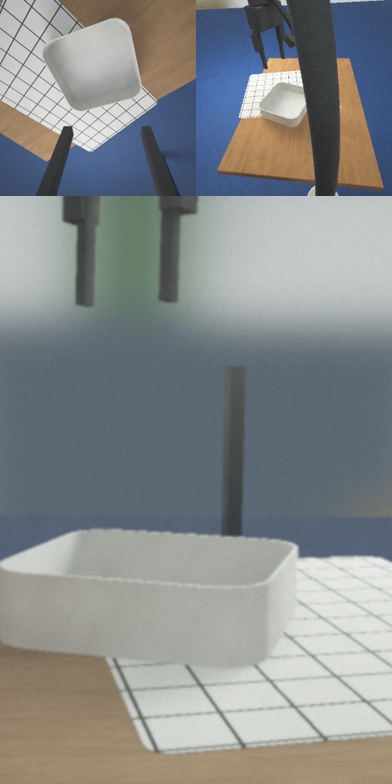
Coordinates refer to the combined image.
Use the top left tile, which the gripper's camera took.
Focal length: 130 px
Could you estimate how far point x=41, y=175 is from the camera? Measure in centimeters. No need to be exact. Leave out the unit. 173
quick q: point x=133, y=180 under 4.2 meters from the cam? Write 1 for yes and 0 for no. 1
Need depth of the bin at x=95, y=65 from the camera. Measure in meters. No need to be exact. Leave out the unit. 0.33
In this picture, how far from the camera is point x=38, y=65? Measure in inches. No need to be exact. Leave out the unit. 14
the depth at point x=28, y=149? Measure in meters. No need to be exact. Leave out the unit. 0.53
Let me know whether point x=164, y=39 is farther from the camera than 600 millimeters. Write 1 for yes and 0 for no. 0
